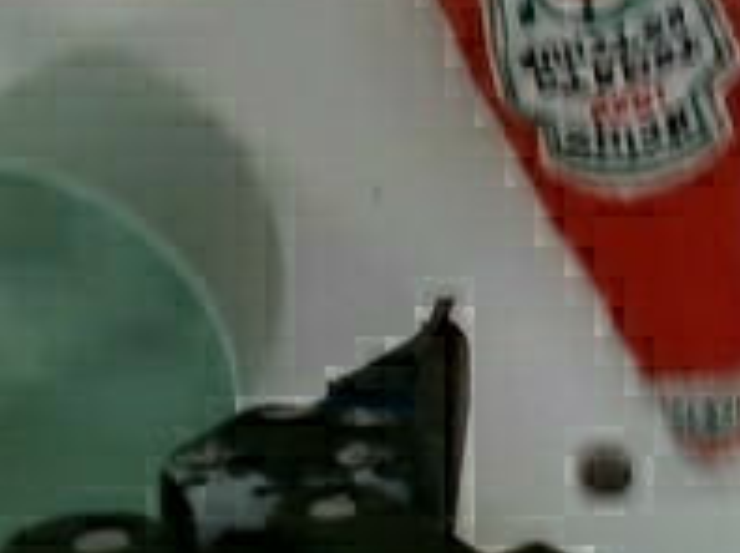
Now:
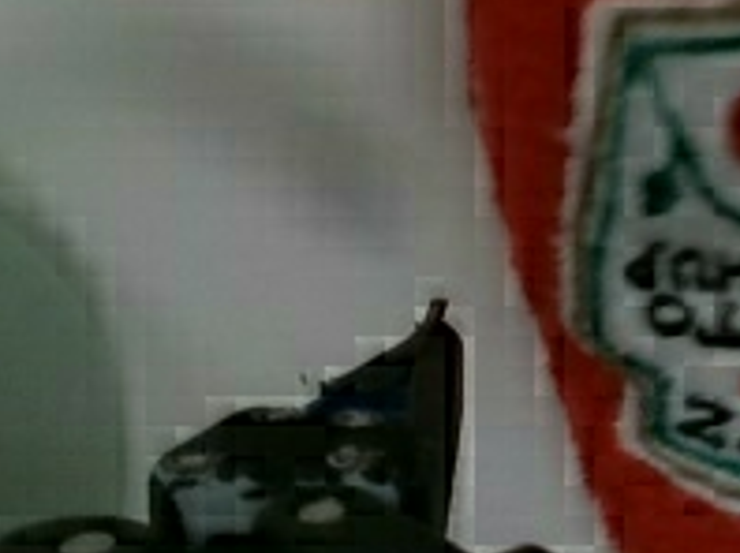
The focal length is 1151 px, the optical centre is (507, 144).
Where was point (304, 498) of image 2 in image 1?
on the gripper
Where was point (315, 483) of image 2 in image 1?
on the gripper
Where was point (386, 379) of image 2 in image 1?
on the gripper
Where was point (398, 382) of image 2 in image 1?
on the gripper
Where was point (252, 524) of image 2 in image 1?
on the gripper
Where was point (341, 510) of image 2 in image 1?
on the gripper
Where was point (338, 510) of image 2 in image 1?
on the gripper
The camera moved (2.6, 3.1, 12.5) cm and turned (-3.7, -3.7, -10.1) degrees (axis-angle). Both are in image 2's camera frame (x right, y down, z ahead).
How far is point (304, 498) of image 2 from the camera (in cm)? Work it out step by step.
In image 1: it moves with the camera, so can't triangulate
Depth by eye: about 10.4 cm
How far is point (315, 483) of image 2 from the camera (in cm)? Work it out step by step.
In image 1: it moves with the camera, so can't triangulate
Depth by eye: about 10.8 cm
